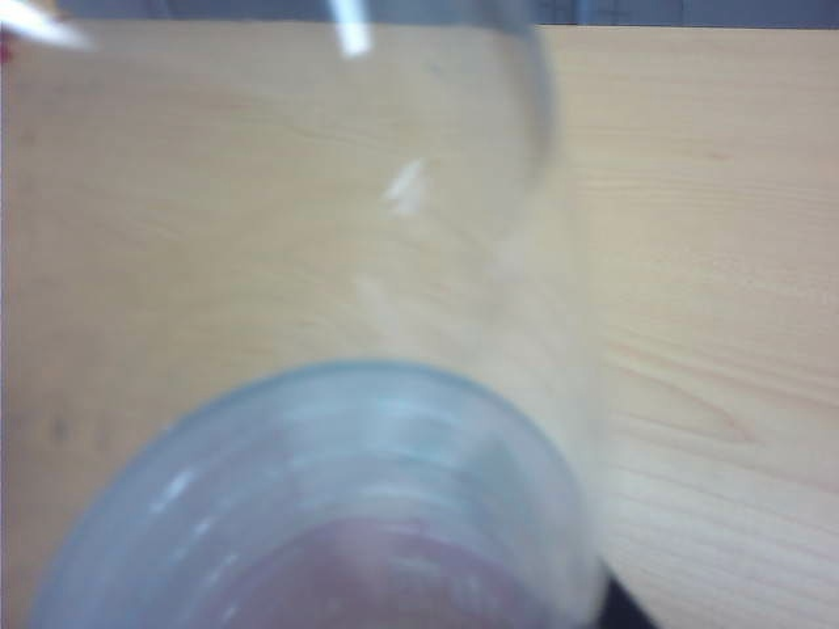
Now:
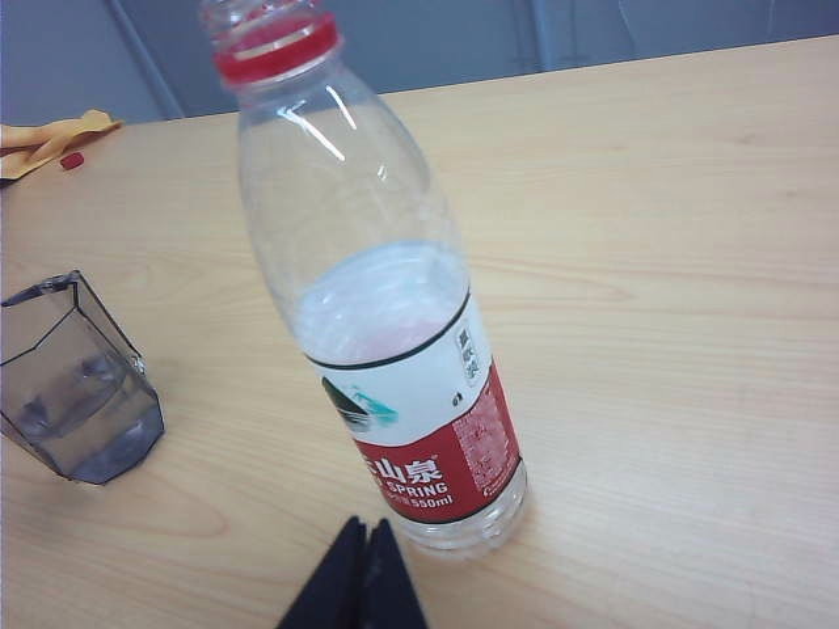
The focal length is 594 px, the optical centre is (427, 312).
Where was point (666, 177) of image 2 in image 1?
[794, 219]
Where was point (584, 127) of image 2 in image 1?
[663, 116]
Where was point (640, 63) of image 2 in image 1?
[741, 35]
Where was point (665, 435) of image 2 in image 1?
out of view
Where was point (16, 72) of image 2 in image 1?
out of view
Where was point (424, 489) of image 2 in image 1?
out of view
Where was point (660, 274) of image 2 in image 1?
[797, 400]
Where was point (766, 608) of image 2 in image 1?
out of view
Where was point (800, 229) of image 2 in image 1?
out of view
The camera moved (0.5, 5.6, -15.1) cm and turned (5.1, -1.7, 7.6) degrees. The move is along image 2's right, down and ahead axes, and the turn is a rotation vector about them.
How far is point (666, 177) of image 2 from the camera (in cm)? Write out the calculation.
Same point in image 1: (794, 219)
Lens distortion: small
Corrected for the turn = (794, 219) rotated by (-5.1, 1.7, -7.6) degrees = (801, 222)
Shift in x = 801 − 666 = 135 px
Pixels from centre = 801 − 427 = 374 px
Depth = (focal length × move right − pixels from centre × move ahead) ÷ shift = (594 × 0.5 − 374 × (-15.1)) ÷ 135 = (297 − (-5647.4)) ÷ 135 = 5944.4 ÷ 135 = 44.0 cm
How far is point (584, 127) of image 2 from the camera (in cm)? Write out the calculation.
Same point in image 1: (663, 116)
Lens distortion: small
Corrected for the turn = (663, 116) rotated by (-5.1, 1.7, -7.6) degrees = (653, 141)
Shift in x = 653 − 584 = 69 px
Pixels from centre = 653 − 427 = 226 px
Depth = (focal length × move right − pixels from centre × move ahead) ÷ shift = (594 × 0.5 − 226 × (-15.1)) ÷ 69 = (297 − (-3412.6)) ÷ 69 = 3709.6 ÷ 69 = 53.8 cm
